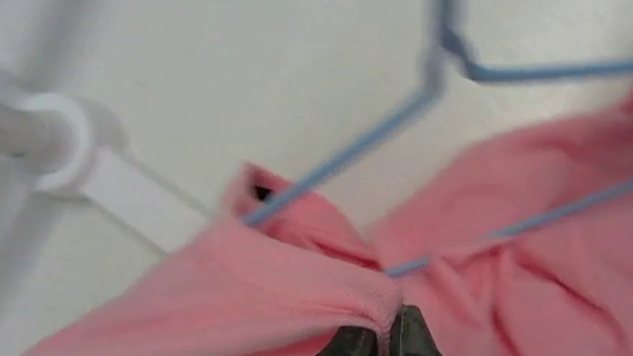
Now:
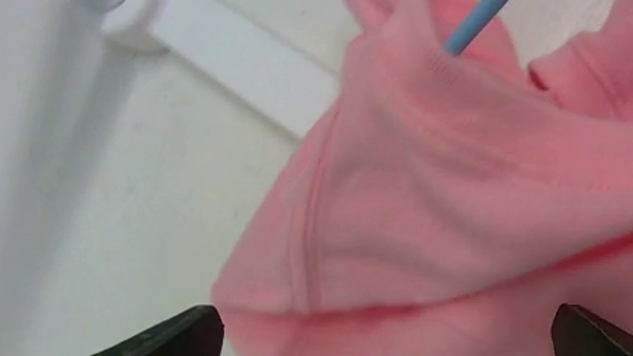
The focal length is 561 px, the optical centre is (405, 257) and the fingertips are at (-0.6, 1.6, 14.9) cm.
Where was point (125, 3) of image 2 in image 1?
[62, 170]
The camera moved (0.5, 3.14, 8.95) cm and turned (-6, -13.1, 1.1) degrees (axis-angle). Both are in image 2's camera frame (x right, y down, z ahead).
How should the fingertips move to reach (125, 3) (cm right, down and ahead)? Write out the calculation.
In image 1: (62, 170)
Lens distortion: small
Without the rotation = (62, 170) rotated by (6, 13.1, -1.1) degrees = (212, 126)
Shift in y = 126 − 3 = 123 px
Pixels from centre = 126 − 257 = -131 px
Depth = (focal length × move down − pixels from centre × move ahead) / shift = (561 × 3.14 − (-131) × 8.95) / 123 = (1761.54 − (-1172.45)) / 123 = 2933.99 / 123 = 23.9 cm
Right of the camera ≈ -12.2 cm
Down from the camera ≈ -11.0 cm
Offset = (right, down, depth) − fingertips = (-12.2, -11.0, 23.9) − (-0.6, 1.6, 14.9) = (-11.6, -12.6, 9.0) cm
Would the fingertips close on that exact spot? no
